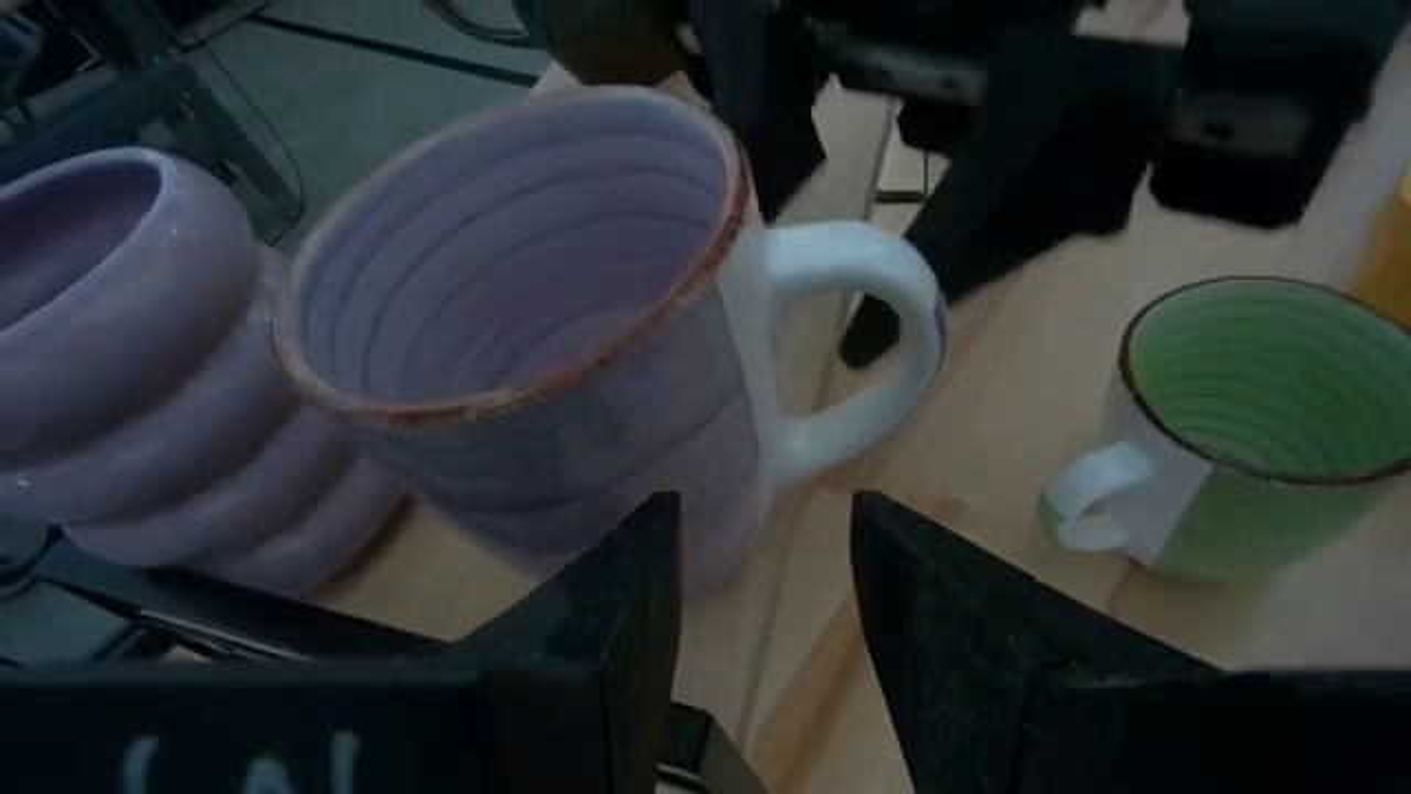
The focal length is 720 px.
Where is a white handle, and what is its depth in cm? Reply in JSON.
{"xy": [1114, 470], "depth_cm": 23.8}
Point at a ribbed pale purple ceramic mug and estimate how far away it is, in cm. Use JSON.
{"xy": [552, 283], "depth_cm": 16.0}
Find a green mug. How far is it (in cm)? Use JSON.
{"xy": [1178, 488], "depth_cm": 23.0}
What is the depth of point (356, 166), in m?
2.451
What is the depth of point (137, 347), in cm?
14.3
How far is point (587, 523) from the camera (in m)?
0.121
